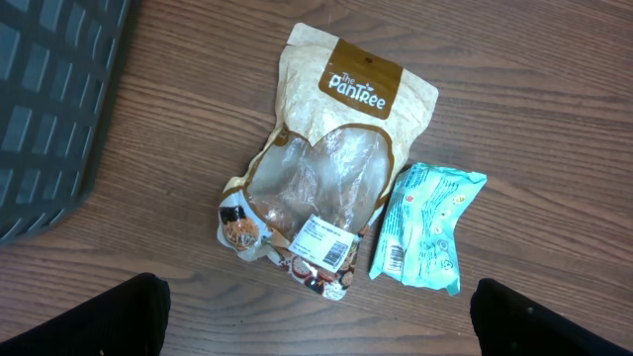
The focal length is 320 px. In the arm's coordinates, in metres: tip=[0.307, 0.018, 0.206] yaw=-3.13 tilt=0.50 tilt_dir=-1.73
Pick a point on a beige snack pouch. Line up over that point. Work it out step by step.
Beige snack pouch: pixel (300, 209)
Spot straight below the gripper: (296, 225)
Gap right in the image ~ 0.003 m
Gap up in the image ~ 0.014 m
Image right, in the arm's axes = (cos(yaw), sin(yaw)) = (cos(-3.13), sin(-3.13)) = (-1.000, -0.012)
Image up, in the arm's axes = (-sin(yaw), cos(yaw)) = (0.012, -1.000)
Move = gap right * image right + gap up * image up = 0.003 * (-1.000, -0.012) + 0.014 * (0.012, -1.000) = (-0.003, -0.014) m
New position = tip + move = (0.307, 0.018) + (-0.003, -0.014) = (0.304, 0.004) m
Length of the move = sqrt((-0.003)**2 + (-0.014)**2) = 0.014 m
Lined up already (within 0.02 m)? 0.014 < 0.02, so yes
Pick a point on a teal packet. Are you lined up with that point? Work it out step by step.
Teal packet: pixel (436, 191)
Spot straight below the gripper: (296, 225)
Gap right in the image ~ 0.124 m
Gap up in the image ~ 0.031 m
Image right, in the arm's axes = (cos(yaw), sin(yaw)) = (cos(-3.13), sin(-3.13)) = (-1.000, -0.012)
Image up, in the arm's axes = (-sin(yaw), cos(yaw)) = (0.012, -1.000)
Move = gap right * image right + gap up * image up = 0.124 * (-1.000, -0.012) + 0.031 * (0.012, -1.000) = (-0.124, -0.032) m
New position = tip + move = (0.307, 0.018) + (-0.124, -0.032) = (0.183, -0.014) m
Length of the move = sqrt((-0.124)**2 + (-0.032)**2) = 0.128 m
Lined up (within 0.02 m)? 0.128 >= 0.02, so no
